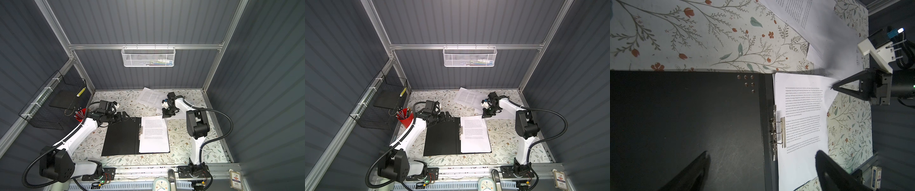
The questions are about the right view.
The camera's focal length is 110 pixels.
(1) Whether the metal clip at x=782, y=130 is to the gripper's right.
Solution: Yep.
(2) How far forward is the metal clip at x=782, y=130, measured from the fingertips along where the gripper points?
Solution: Approx. 0.130 m.
